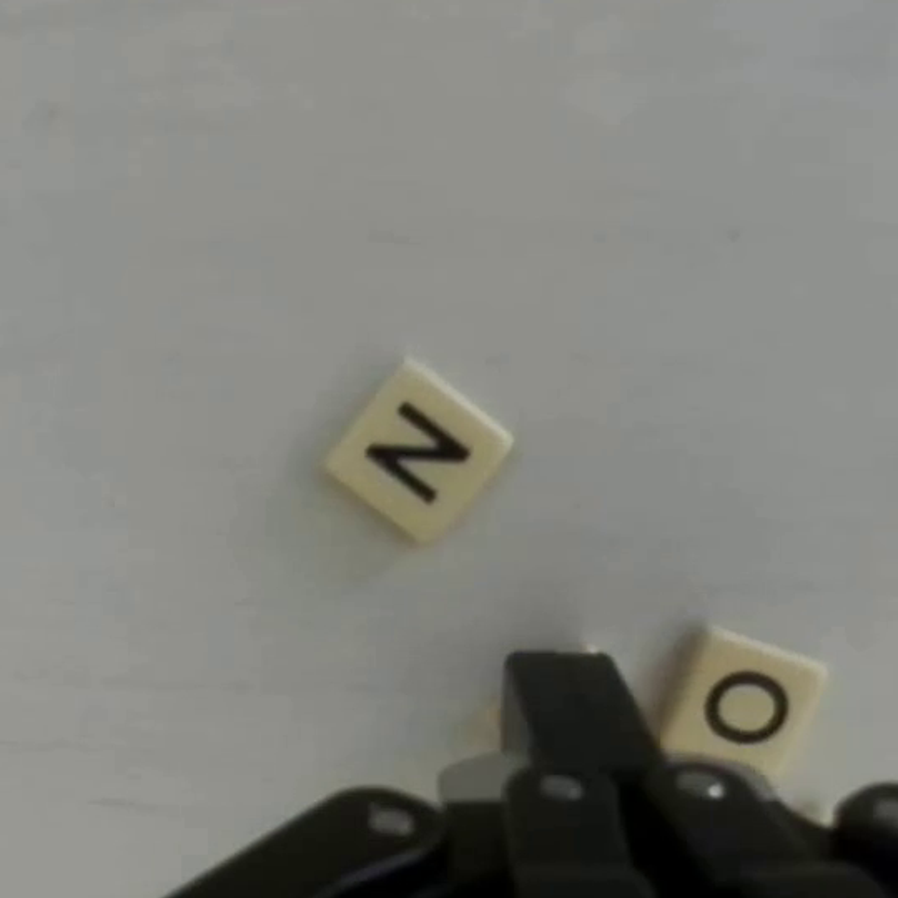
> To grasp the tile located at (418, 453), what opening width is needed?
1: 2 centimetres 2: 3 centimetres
1
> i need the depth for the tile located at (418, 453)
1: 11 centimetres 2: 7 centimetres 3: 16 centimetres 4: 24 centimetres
3
